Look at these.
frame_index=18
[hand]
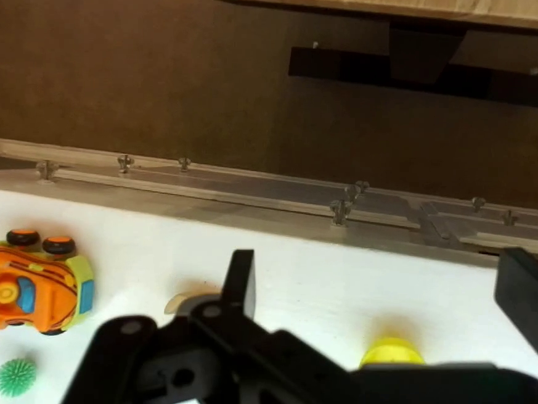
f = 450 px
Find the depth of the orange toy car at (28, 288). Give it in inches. Approximately 17 in.
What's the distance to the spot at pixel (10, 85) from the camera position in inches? Close to 56 in.
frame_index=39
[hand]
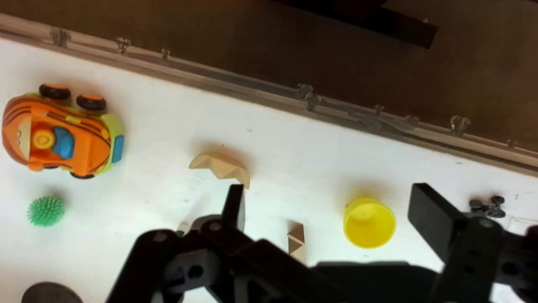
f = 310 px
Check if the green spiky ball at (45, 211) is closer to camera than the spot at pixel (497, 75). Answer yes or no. yes
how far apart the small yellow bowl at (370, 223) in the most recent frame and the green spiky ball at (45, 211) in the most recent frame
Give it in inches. About 15 in apart.
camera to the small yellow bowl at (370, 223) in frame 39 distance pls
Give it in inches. Its depth is about 14 in.
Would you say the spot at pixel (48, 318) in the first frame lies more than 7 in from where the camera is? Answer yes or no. yes
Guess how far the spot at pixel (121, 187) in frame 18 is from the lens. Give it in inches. Approximately 28 in.
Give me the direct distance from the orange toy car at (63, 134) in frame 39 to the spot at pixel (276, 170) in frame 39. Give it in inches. Around 9 in, point to point.
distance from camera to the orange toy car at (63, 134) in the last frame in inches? Somewhere near 13 in.
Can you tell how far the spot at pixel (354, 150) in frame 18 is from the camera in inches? Approximately 47 in.
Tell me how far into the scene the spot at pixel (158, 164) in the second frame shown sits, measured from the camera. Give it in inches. 15 in, roughly.
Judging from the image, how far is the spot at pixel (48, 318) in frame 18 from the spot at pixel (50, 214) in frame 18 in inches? Somewhere around 4 in.
